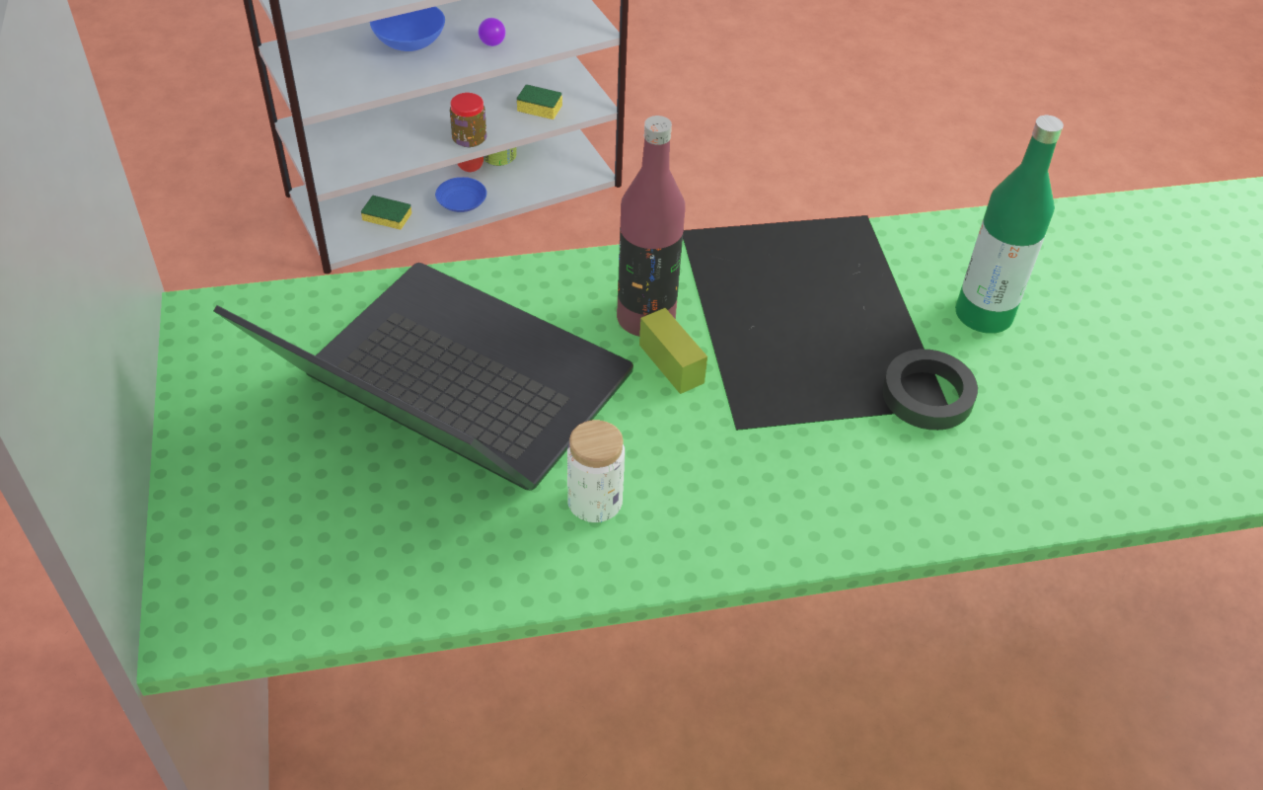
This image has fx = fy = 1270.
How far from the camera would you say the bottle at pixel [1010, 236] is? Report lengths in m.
1.52

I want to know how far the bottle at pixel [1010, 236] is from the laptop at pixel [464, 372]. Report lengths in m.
0.67

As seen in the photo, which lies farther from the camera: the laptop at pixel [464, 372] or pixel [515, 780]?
pixel [515, 780]

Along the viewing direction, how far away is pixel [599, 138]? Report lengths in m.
3.09

